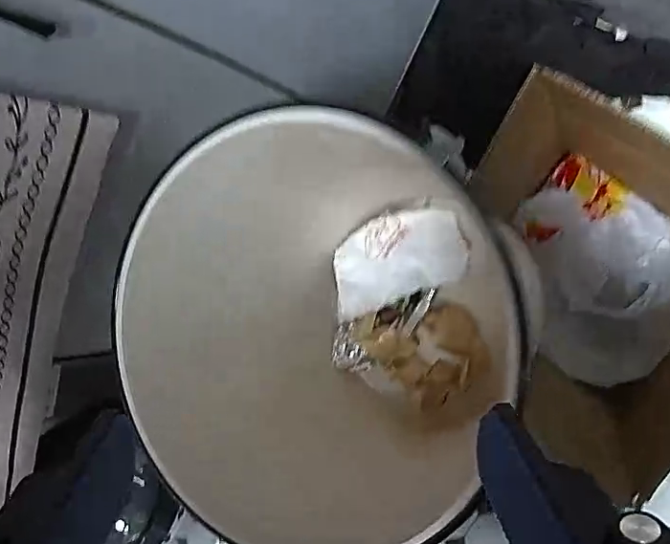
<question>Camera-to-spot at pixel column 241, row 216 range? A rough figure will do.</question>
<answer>Looks like 15 inches.</answer>
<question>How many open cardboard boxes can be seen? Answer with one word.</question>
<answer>One</answer>
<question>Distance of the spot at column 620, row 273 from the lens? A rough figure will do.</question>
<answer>It's about 30 inches away.</answer>
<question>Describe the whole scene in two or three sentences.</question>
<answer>A round, cream-coloured container with a dark outer edge is seen from above, with crumpled white, shiny silver and brown scraps inside it. To its right is an open cardboard box holding whitish plastic with red and yellow markings, and to its left is a light cloth with a dark pattern. Two dark gripper fingers reach in from the bottom of the view, and a grey surface lies behind the container.</answer>
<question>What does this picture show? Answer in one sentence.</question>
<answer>It is a view looking down into a round, cream-coloured container holding some crumpled white, silver and brown scraps, with dark gripper fingers at the lower edges.</answer>
